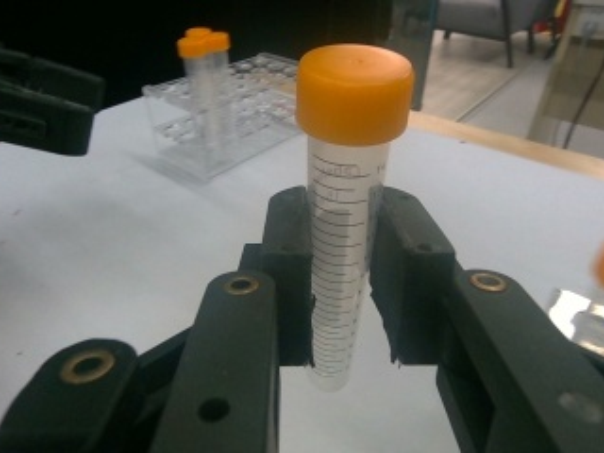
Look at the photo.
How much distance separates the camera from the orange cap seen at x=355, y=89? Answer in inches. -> 2.5in
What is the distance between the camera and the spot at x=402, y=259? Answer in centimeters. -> 7.7cm
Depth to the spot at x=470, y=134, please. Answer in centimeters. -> 51.2cm
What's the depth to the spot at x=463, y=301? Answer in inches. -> 2.7in
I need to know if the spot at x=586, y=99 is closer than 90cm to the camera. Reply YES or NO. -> NO
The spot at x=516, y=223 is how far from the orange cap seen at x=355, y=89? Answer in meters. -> 0.320m
